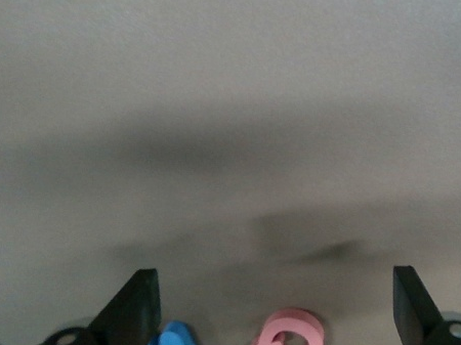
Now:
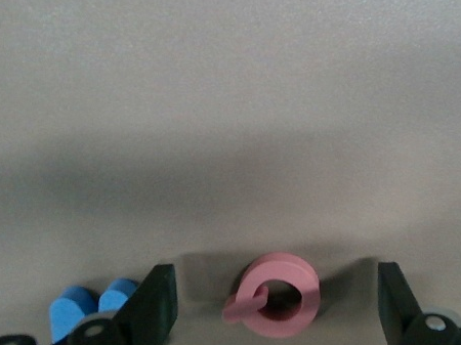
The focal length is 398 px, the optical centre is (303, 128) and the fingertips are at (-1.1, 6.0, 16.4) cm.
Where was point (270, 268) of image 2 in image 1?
[285, 322]
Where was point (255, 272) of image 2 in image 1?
[273, 325]
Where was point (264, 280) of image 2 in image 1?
[280, 330]
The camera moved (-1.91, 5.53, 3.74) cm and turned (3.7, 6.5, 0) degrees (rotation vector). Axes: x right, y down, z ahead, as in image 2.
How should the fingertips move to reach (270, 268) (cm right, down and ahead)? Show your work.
Match in image 1: (285, 322)
Lens distortion: small
Without the rotation = (285, 322) rotated by (-3.7, -6.5, 0) degrees = (238, 357)
Disparity in y = 357 - 268 = 89 px
Pixels from centre = 357 - 128 = 229 px
Depth = (focal length * move down - pixels from centre * move ahead) / disparity = (398 * 5.53 - 229 * 3.74) / 89 = (2200.94 - 856.46) / 89 = 1344.48 / 89 = 15.1 cm
Right of the camera = (x - centre x) * depth / focal length = (270 - 303) * 15.1 / 398 = -1.3 cm
Down from the camera = (y - centre y) * depth / focal length = (268 - 128) * 15.1 / 398 = 5.3 cm
Offset = (right, down, depth) - fingertips = (-1.3, 5.3, 15.1) - (-1.1, 6.0, 16.4) = (-0.2, -0.7, -1.3) cm
Between the fingers? yes
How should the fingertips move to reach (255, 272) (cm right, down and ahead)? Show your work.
Match in image 1: (273, 325)
Lens distortion: small
Without the rotation = (273, 325) rotated by (-3.7, -6.5, 0) degrees = (225, 362)
Disparity in y = 362 - 272 = 90 px
Pixels from centre = 362 - 128 = 234 px
Depth = (focal length * move down - pixels from centre * move ahead) / disparity = (398 * 5.53 - 234 * 3.74) / 90 = (2200.94 - 875.16) / 90 = 1325.78 / 90 = 14.7 cm
Right of the camera = (x - centre x) * depth / focal length = (255 - 303) * 14.7 / 398 = -1.8 cm
Down from the camera = (y - centre y) * depth / focal length = (272 - 128) * 14.7 / 398 = 5.3 cm
Offset = (right, down, depth) - fingertips = (-1.8, 5.3, 14.7) - (-1.1, 6.0, 16.4) = (-0.7, -0.7, -1.7) cm
Between the fingers? yes
